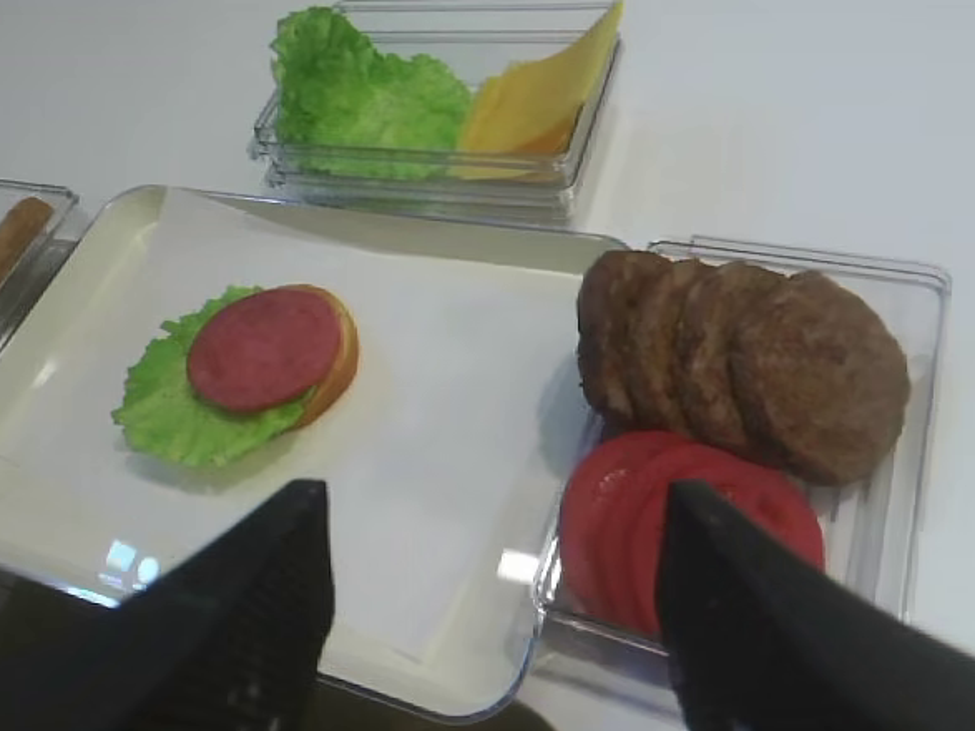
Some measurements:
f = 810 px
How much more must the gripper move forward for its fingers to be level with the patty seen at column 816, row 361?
about 8.6 in
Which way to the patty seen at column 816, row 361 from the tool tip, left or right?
right
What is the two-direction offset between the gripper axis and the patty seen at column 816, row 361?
right 5.4 in and down 2.1 in
